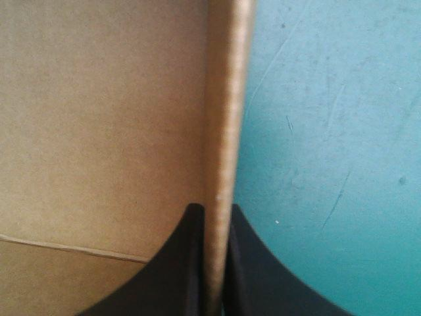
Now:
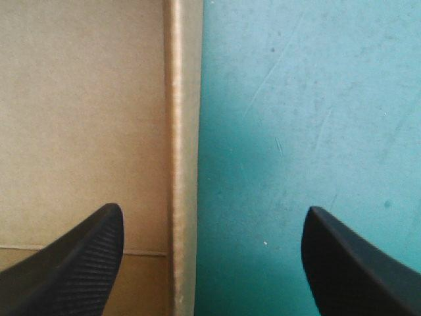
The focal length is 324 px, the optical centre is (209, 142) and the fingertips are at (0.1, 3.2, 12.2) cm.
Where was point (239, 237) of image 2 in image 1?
[250, 217]
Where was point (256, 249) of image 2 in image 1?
[267, 228]
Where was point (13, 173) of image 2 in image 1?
[33, 173]
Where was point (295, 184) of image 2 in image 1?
[306, 163]
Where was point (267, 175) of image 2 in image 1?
[278, 154]
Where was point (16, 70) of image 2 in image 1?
[35, 68]
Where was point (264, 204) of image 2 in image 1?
[275, 183]
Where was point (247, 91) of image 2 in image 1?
[256, 69]
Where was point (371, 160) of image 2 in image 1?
[386, 136]
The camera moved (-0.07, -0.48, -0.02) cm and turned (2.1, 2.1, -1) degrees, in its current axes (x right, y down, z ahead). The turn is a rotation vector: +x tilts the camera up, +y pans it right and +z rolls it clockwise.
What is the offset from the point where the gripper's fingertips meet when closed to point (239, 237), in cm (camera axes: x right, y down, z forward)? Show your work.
In image 1: (250, 217)
Lens distortion: small
Without the rotation = (250, 217) rotated by (-2.1, -2.1, 1) degrees = (237, 230)
Disparity in y = 230 − 237 = -7 px, too small to triangulate
Estimated depth ≈ 20.7 cm
Right of the camera = (x − centre x) × depth / focal length = (239 − 209) × 20.7 / 324 = 1.9 cm
Down from the camera = (y − centre y) × depth / focal length = (237 − 142) × 20.7 / 324 = 6.1 cm
Offset = (right, down, depth) − fingertips = (1.9, 6.1, 20.7) − (0.1, 3.2, 12.2) = (1.8, 2.9, 8.5) cm
Would the fingertips close on that exact spot? no
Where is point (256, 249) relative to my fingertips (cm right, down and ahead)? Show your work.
In image 1: (267, 228)
Lens distortion: small
Without the rotation = (267, 228) rotated by (-2.1, -2.1, 1) degrees = (254, 241)
Disparity in y = 241 − 249 = -8 px, too small to triangulate
Estimated depth ≈ 20.8 cm
Right of the camera = (x − centre x) × depth / focal length = (256 − 209) × 20.8 / 324 = 3.0 cm
Down from the camera = (y − centre y) × depth / focal length = (249 − 142) × 20.8 / 324 = 6.9 cm
Offset = (right, down, depth) − fingertips = (3.0, 6.9, 20.8) − (0.1, 3.2, 12.2) = (2.9, 3.7, 8.6) cm
Would the fingertips close on that exact spot? no
